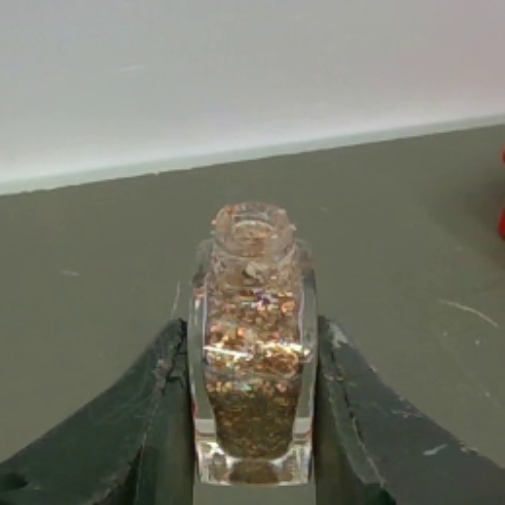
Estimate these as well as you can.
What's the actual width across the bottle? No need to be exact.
2 centimeters.
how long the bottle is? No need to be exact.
5 centimeters.
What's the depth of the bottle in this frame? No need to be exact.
12 centimeters.
